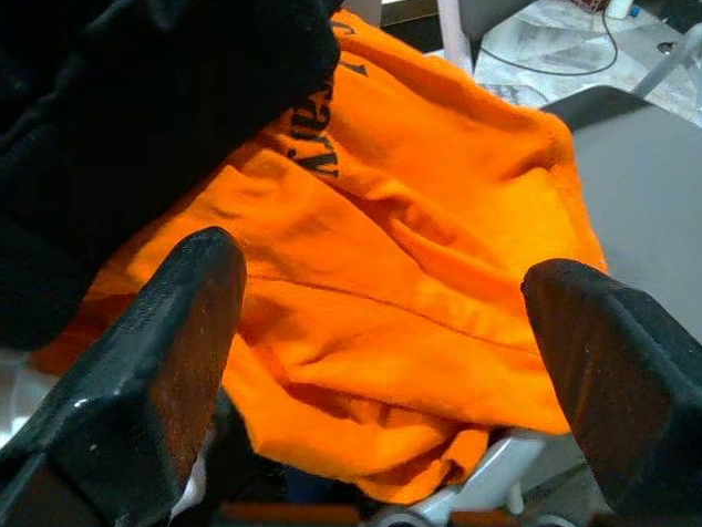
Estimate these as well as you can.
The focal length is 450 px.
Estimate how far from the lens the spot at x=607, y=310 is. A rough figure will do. Estimated at 7 centimeters.
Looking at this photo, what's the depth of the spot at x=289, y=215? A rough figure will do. About 16 centimeters from the camera.
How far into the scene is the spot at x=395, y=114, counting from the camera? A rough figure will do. 23 centimeters, roughly.
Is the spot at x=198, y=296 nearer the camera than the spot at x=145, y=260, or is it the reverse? The spot at x=198, y=296 is closest.
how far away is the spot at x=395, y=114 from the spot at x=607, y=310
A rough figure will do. Close to 17 centimeters.
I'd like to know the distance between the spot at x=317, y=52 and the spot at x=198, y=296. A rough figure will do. roughly 13 centimeters
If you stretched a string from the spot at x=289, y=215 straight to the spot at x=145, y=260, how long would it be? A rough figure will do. 5 centimeters or so.
